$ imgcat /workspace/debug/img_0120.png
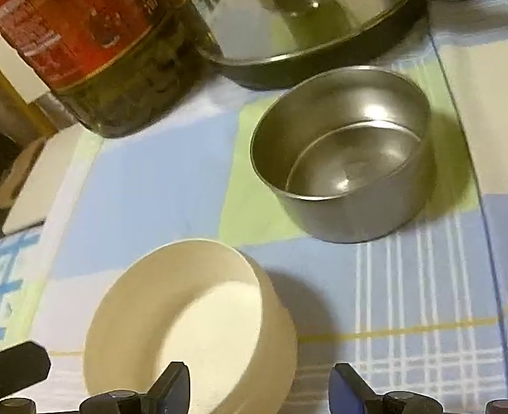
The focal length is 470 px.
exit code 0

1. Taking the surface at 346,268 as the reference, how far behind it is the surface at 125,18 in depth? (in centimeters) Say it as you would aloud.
thirteen centimetres
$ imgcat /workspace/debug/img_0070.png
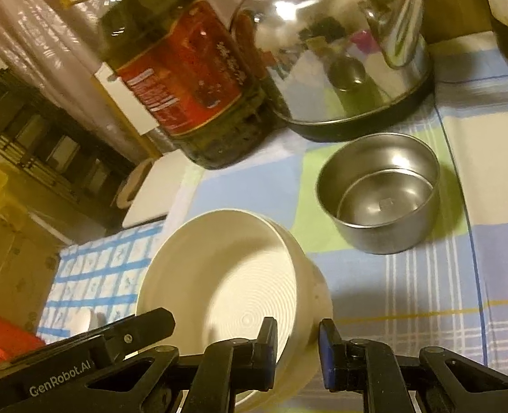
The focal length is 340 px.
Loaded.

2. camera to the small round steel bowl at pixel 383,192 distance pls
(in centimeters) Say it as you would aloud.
thirty-three centimetres
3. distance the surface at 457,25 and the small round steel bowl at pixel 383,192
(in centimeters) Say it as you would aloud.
thirty-three centimetres
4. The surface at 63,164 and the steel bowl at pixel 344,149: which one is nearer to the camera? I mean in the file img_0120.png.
the steel bowl at pixel 344,149
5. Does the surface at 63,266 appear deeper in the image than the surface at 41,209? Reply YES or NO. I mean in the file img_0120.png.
NO
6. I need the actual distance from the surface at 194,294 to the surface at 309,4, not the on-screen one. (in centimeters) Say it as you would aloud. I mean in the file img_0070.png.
thirty centimetres
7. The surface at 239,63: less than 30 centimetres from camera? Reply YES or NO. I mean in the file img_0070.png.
NO
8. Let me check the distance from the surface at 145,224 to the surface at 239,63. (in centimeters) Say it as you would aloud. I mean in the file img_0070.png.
eighty-three centimetres
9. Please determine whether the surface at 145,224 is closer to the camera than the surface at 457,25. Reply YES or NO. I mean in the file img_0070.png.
NO
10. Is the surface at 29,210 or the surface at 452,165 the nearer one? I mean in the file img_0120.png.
the surface at 452,165
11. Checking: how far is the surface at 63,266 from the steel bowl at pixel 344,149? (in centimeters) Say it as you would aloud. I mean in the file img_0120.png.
twenty-six centimetres
